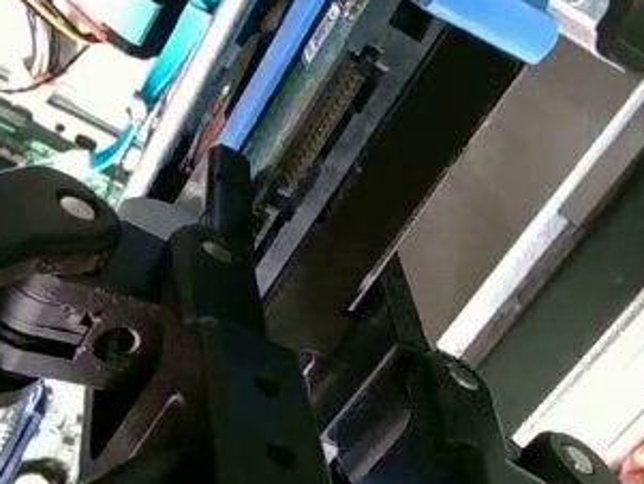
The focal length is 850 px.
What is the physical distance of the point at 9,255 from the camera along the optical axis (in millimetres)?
93

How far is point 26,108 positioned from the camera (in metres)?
0.320

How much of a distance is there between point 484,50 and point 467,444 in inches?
2.20

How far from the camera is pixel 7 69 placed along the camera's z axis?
315mm

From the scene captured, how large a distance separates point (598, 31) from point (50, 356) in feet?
0.414

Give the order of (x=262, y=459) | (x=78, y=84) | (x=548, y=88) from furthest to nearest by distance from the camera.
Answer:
(x=78, y=84) > (x=548, y=88) > (x=262, y=459)

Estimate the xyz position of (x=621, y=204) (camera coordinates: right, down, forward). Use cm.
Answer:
(6.0, -0.7, 17.8)

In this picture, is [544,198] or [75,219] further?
[544,198]

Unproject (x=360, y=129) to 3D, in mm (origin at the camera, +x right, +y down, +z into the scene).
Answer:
(5, -17, 130)

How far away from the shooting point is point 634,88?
17.6cm

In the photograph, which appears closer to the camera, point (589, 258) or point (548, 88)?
point (589, 258)

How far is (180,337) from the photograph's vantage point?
3.92 inches

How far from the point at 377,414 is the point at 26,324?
5.4 cm

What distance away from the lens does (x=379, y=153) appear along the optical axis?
129 mm

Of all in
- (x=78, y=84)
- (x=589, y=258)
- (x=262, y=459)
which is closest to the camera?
(x=262, y=459)

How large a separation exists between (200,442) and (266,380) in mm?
13

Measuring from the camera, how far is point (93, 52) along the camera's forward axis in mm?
314

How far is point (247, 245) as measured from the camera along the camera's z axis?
0.126 metres

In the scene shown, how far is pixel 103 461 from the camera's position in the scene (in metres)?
0.102

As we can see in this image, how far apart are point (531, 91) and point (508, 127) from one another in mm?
13

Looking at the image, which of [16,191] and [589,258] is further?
[589,258]

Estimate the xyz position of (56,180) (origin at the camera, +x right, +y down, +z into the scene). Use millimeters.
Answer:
(-36, -8, 111)

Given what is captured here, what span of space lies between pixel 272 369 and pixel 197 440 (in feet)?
0.048
